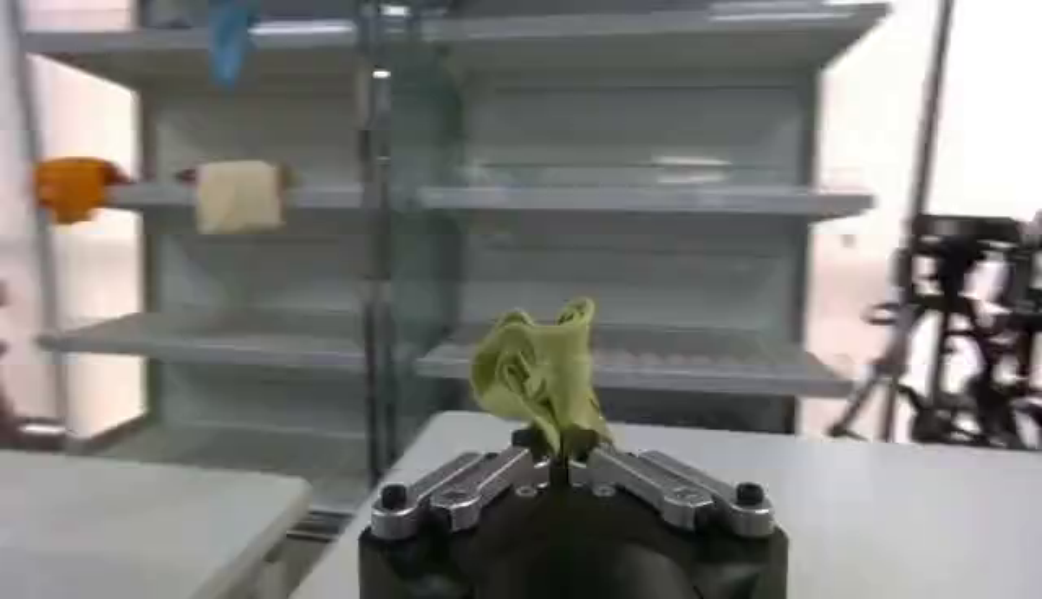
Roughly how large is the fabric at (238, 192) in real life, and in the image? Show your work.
Real span ≈ 15.2 cm
Opposite edges: (237, 161), (240, 231)
Span in pixels = √((240 − 237)² + (231 − 161)²) = 70 px
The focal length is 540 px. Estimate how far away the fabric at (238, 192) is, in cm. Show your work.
Distance = focal length × real span / span in pixels = 540 × 15.2 / 70 = 117.3 cm
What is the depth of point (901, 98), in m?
1.486
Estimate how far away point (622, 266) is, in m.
1.446
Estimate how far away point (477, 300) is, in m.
1.511
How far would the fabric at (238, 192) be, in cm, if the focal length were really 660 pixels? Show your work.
Distance = focal length × real span / span in pixels = 660 × 15.2 / 70 = 143.3 cm
